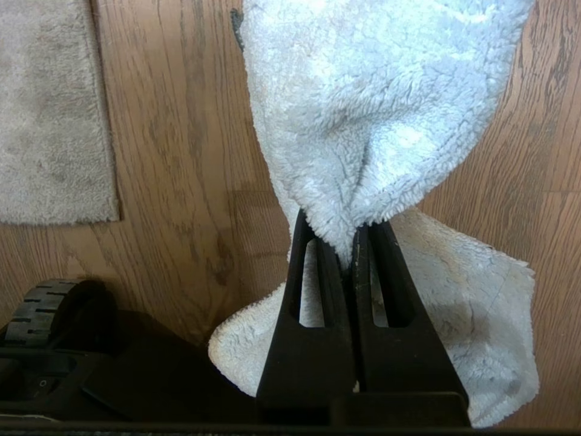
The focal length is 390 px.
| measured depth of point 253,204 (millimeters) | 495 |
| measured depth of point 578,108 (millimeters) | 425 |
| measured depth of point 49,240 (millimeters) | 535 |
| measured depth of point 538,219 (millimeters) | 474 |
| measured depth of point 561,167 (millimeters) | 450 |
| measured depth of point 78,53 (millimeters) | 434 |
